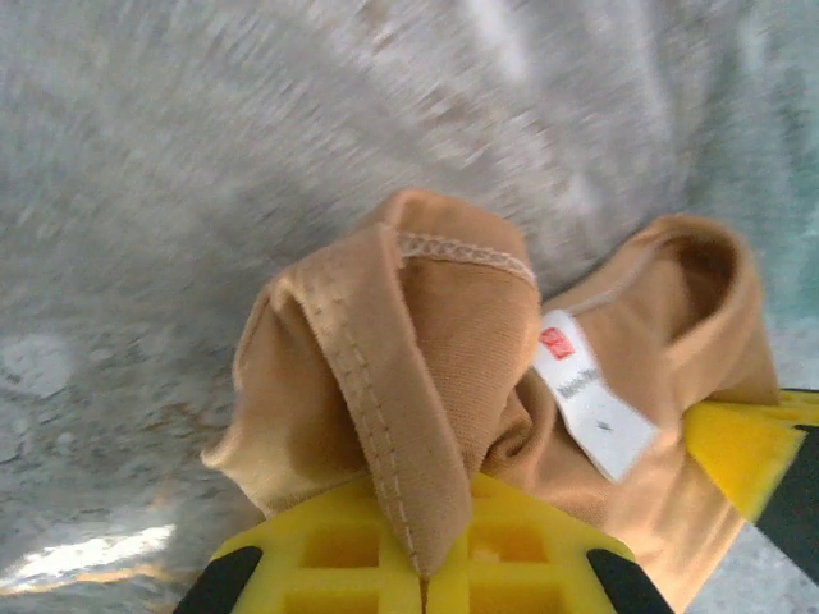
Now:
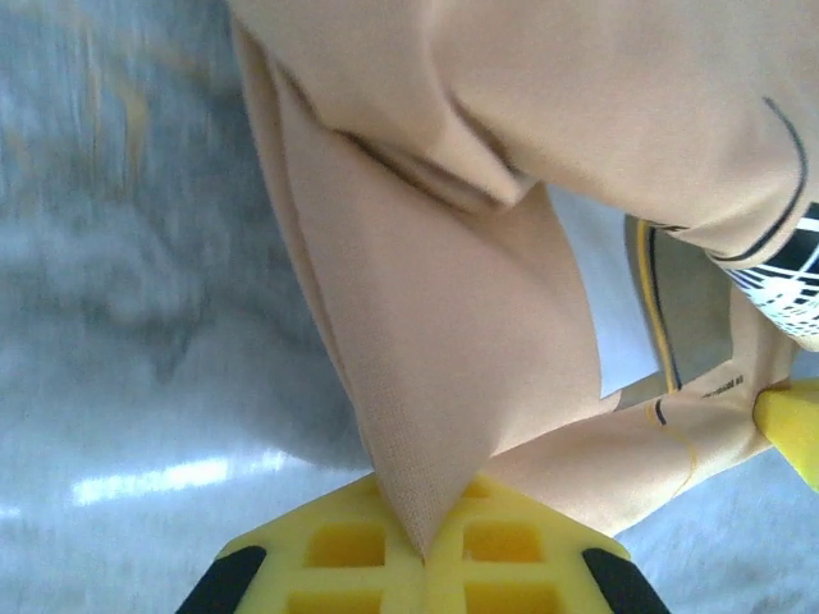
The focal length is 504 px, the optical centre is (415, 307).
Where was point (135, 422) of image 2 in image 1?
out of view
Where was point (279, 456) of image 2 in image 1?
out of view
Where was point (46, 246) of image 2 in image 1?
out of view
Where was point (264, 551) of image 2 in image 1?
on the gripper
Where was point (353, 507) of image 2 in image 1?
on the gripper
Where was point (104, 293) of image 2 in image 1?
out of view
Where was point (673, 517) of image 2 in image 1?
out of view
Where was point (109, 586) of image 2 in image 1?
out of view
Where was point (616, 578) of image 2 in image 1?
on the gripper
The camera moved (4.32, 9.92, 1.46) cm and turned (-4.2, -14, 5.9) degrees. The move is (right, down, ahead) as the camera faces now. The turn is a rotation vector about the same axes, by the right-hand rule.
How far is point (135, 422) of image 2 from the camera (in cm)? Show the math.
In image 1: out of view, so can't triangulate
Depth ≈ 11.1 cm
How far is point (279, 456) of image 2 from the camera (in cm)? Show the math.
In image 1: out of view, so can't triangulate
Depth ≈ 12.8 cm
